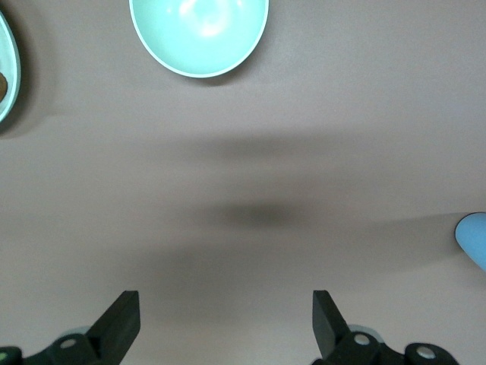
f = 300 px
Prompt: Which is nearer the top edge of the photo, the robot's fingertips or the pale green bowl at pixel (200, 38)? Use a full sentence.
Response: The pale green bowl at pixel (200, 38) is nearer the top of the photo than the robot's fingertips.

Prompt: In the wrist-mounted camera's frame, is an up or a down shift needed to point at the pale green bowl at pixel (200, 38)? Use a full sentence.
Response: As shown by the wrist cam, the gripper reaches the pale green bowl at pixel (200, 38) in aim by moving up.

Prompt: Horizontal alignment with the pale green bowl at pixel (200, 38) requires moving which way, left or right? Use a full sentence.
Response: From the hand's current position, the pale green bowl at pixel (200, 38) is to the left.

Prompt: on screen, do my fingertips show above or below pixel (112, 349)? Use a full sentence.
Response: In the image, the fingertips are above pixel (112, 349).

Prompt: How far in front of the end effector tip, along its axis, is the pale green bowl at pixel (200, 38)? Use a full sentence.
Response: The gripper's remaining advance to be level with the pale green bowl at pixel (200, 38) is 18.1 cm.

